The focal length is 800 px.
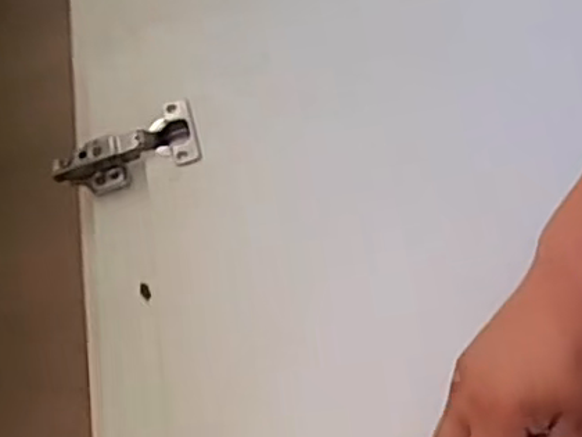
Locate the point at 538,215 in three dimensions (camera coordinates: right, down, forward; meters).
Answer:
(0.243, -0.003, 0.761)

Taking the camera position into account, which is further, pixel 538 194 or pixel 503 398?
pixel 538 194

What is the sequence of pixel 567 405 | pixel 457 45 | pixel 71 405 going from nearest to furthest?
pixel 567 405
pixel 71 405
pixel 457 45

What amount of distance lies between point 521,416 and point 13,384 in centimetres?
42.2

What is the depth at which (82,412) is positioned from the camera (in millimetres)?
665

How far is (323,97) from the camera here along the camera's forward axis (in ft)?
2.439

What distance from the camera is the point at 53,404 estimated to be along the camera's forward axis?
66.2 cm

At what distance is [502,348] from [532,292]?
3.7 cm

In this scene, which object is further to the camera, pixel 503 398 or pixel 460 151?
pixel 460 151

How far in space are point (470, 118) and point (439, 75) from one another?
0.052m

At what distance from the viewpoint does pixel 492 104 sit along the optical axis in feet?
2.466

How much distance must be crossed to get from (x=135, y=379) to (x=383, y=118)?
1.081ft

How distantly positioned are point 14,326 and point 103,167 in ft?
0.504

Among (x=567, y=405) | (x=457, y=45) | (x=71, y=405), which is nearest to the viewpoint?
(x=567, y=405)

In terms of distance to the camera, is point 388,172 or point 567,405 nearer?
point 567,405

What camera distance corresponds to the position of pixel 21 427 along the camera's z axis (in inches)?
25.46

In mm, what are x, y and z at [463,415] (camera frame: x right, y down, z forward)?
(94, 107, 427)

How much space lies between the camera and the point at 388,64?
2.437ft

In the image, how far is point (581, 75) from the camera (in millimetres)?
740

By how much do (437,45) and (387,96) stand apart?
6.7cm

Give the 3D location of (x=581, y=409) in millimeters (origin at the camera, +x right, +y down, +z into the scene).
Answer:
(153, 101, 407)

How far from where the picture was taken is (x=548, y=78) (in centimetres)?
74.3

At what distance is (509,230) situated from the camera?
762mm
